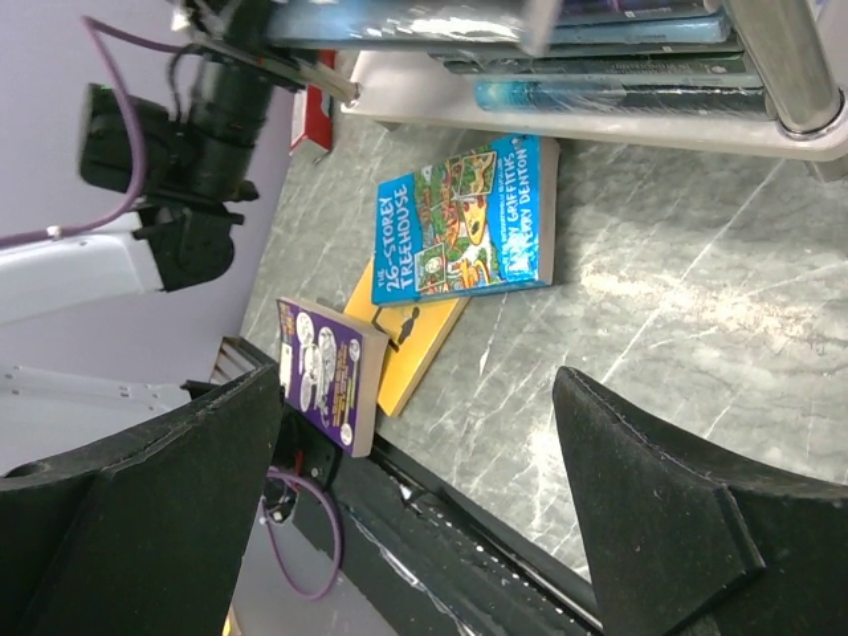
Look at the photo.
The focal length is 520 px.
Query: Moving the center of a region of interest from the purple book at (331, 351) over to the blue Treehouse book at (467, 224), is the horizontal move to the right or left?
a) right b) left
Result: a
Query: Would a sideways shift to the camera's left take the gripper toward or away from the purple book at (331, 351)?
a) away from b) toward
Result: b
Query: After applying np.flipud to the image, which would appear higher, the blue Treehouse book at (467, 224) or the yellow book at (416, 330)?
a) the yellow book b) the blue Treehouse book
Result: a
